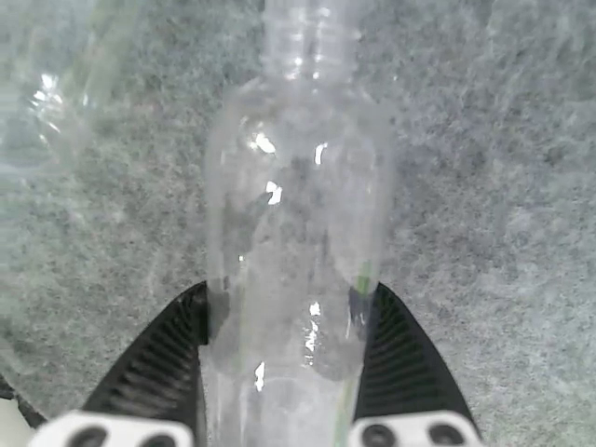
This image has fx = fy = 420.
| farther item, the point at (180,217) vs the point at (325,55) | point at (180,217) |
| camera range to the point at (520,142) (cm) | 12.7 |
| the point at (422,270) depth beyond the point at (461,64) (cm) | 2.4 |
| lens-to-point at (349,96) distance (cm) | 11.4 |
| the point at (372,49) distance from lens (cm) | 11.6 |
